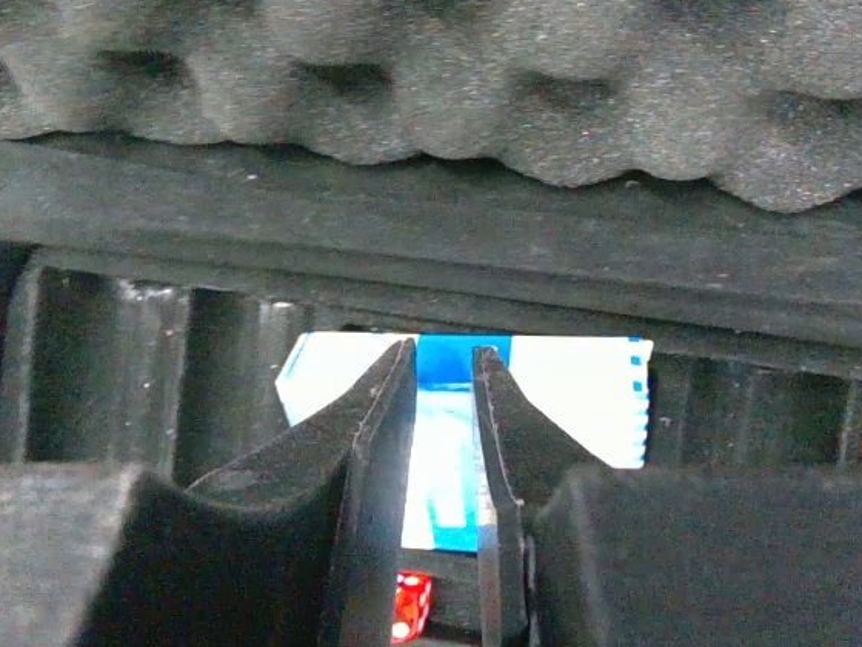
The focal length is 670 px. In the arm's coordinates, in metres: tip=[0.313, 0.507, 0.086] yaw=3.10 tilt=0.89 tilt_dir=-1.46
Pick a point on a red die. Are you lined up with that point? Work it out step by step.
Red die: pixel (413, 609)
Spot straight below the gripper: (459, 348)
Offset right in the image ≈ -0.020 m
Offset up in the image ≈ -0.082 m
Image right, in the arm's axes = (cos(yaw), sin(yaw)) = (cos(3.10), sin(3.10)) = (-0.999, 0.042)
Image up, in the arm's axes = (-sin(yaw), cos(yaw)) = (-0.042, -0.999)
Move = offset right × image right + offset up × image up = -0.020 × (-0.999, 0.042) + (-0.082) × (-0.042, -0.999) = (0.023, 0.081) m
Target = tip + move = (0.313, 0.507) + (0.023, 0.081) = (0.336, 0.588) m
Distance to move = √(0.023² + 0.081²) = 0.084 m
Lined up (within 0.02 m)? 0.084 ≥ 0.02, so no
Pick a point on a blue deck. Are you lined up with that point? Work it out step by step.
Blue deck: pixel (571, 387)
Spot straight below the gripper: (459, 348)
Offset right in the image ≈ 0.028 m
Offset up in the image ≈ -0.008 m
Image right, in the arm's axes = (cos(yaw), sin(yaw)) = (cos(3.10), sin(3.10)) = (-0.999, 0.042)
Image up, in the arm's axes = (-sin(yaw), cos(yaw)) = (-0.042, -0.999)
Move = offset right × image right + offset up × image up = 0.028 × (-0.999, 0.042) + (-0.008) × (-0.042, -0.999) = (-0.028, 0.009) m
Target = tip + move = (0.313, 0.507) + (-0.028, 0.009) = (0.285, 0.516) m
Distance to move = √((-0.028)² + 0.009²) = 0.029 m
Lined up (within 0.02 m)? 0.029 ≥ 0.02, so no
